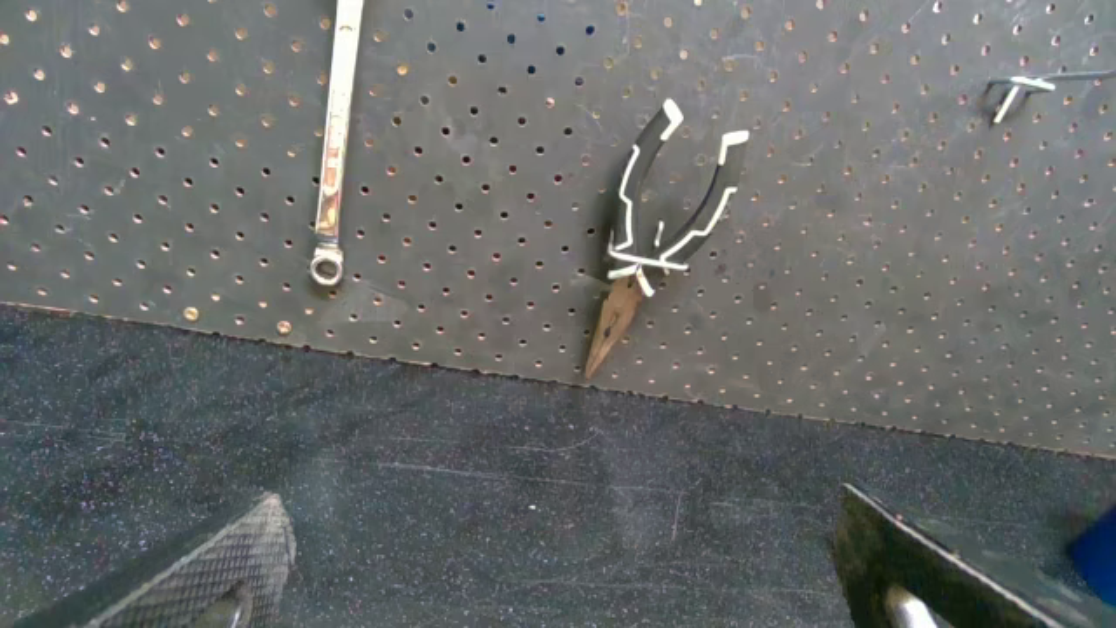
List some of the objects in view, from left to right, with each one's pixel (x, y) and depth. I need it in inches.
1. metal wrench: [326, 264]; 13.0 in
2. needle nose pliers: [632, 257]; 12.5 in
3. black pegboard: [888, 253]; 14.0 in

